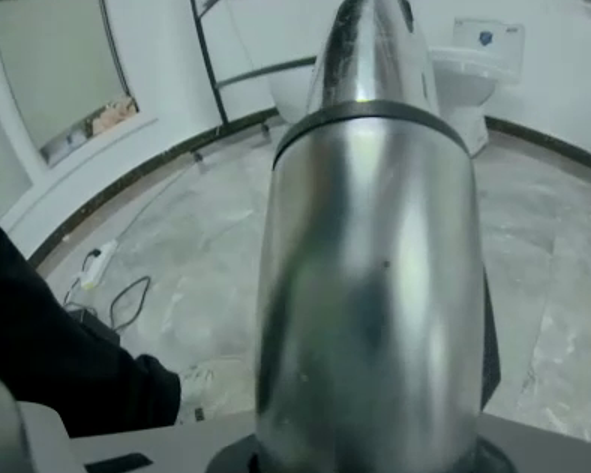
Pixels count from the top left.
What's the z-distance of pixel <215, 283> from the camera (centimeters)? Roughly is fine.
roughly 56 centimeters
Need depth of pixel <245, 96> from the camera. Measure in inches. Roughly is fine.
roughly 79 inches
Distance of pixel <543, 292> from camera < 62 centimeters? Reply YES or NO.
YES
